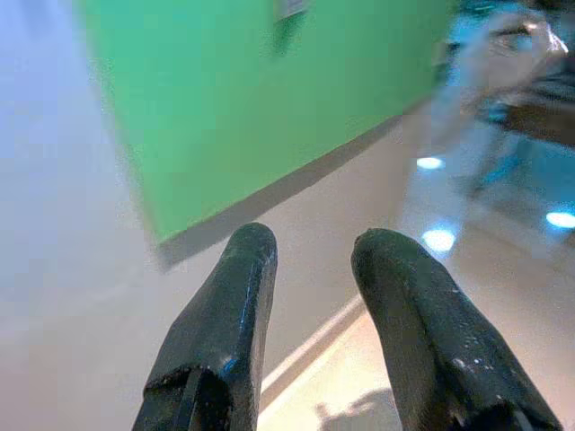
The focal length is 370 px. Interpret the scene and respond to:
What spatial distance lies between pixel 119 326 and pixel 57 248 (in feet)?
0.42

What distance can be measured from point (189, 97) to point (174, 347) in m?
0.28

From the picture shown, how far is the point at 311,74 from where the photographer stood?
1.281 ft

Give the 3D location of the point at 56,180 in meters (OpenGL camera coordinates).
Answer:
(-0.171, 0.028, -0.267)

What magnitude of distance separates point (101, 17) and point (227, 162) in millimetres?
163

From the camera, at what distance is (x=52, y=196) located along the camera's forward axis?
27.2 centimetres

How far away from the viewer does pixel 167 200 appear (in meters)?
0.34

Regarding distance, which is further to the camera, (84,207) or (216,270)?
(84,207)

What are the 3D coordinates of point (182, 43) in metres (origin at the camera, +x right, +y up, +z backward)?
(-0.081, 0.133, -0.278)

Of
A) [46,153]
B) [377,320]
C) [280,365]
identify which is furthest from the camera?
[280,365]

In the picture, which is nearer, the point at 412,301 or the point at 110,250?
the point at 412,301

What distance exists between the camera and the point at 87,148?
272 mm

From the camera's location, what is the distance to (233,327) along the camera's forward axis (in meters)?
0.06

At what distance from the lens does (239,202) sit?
0.42 metres

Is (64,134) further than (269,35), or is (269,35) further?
(269,35)

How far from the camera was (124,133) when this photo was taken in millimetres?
281

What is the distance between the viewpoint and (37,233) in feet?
0.91

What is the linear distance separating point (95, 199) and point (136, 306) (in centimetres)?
14.2

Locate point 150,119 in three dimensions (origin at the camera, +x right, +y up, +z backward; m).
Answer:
(-0.110, 0.077, -0.288)

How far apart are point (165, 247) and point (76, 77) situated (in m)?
0.18

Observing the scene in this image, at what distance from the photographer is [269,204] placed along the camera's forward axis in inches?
18.40

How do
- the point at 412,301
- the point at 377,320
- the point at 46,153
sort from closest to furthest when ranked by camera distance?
the point at 412,301, the point at 377,320, the point at 46,153

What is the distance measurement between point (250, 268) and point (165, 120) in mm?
256
